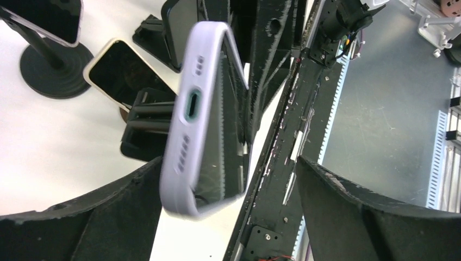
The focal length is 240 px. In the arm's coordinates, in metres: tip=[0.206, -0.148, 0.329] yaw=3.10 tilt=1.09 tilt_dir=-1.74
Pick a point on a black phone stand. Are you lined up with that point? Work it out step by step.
Black phone stand: pixel (53, 62)
Going straight down, the gripper lands at: (191, 172)
Gap right in the image ≈ -0.234 m
Gap up in the image ≈ 0.175 m
Image right, in the arm's axes = (cos(yaw), sin(yaw)) = (cos(3.10), sin(3.10)) = (-0.999, 0.042)
Image up, in the arm's axes = (-sin(yaw), cos(yaw)) = (-0.042, -0.999)
Move = gap right · image right + gap up · image up = -0.234 · (-0.999, 0.042) + 0.175 · (-0.042, -0.999) = (0.226, -0.185) m
New position = tip + move = (0.206, -0.148) + (0.226, -0.185) = (0.432, -0.333) m
Length of the move = √(0.226² + (-0.185)²) = 0.292 m
Lined up (within 0.02 m)? 0.292 ≥ 0.02, so no
